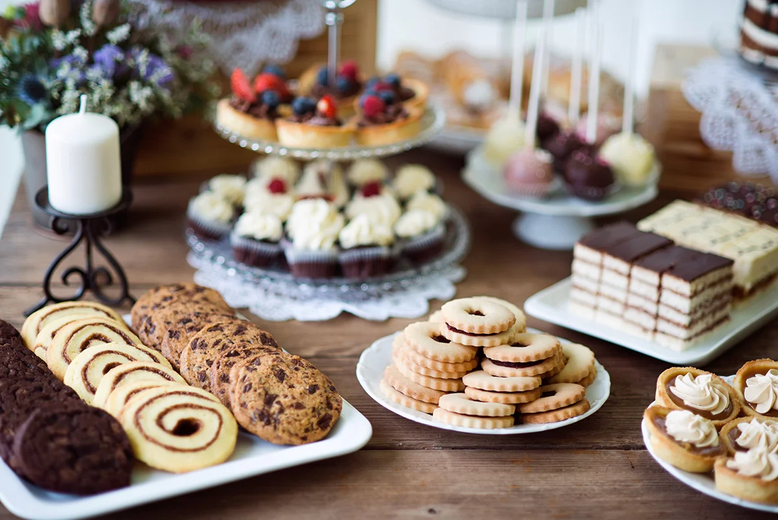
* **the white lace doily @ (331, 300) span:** 0.28m
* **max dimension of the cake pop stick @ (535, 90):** 0.15m
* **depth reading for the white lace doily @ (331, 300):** 1.40m
